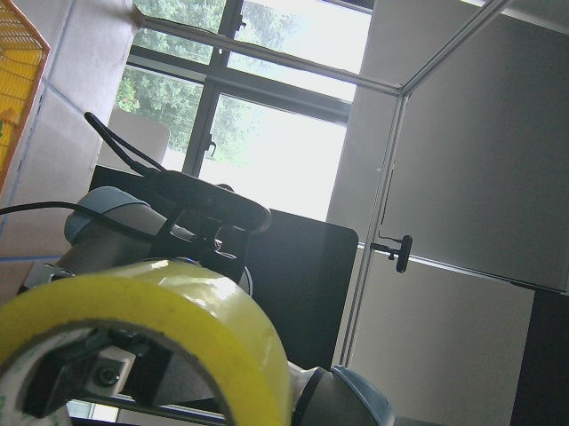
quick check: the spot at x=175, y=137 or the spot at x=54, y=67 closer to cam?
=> spot at x=54, y=67
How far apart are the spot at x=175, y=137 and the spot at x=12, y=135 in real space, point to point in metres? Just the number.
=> 2.16
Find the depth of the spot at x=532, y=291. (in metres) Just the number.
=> 2.56
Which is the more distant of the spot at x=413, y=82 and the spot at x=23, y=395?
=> spot at x=413, y=82
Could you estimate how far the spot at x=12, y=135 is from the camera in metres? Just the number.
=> 0.74
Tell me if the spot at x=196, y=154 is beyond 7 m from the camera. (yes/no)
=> No
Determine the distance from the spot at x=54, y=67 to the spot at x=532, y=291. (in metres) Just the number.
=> 2.75
